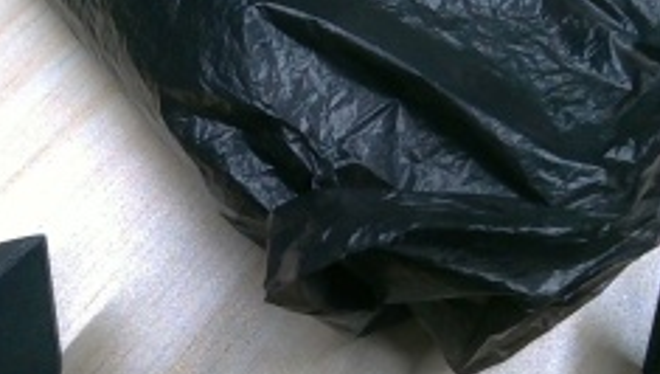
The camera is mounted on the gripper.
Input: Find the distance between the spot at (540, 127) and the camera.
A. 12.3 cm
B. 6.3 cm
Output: B
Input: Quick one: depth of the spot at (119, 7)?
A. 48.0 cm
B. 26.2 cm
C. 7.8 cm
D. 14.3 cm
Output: C
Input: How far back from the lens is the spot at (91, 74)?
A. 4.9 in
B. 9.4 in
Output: A
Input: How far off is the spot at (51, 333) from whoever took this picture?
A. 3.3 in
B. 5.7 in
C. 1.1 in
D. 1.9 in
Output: A
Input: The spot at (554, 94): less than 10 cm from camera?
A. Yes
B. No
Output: A
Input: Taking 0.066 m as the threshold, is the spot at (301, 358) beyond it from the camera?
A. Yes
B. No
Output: A
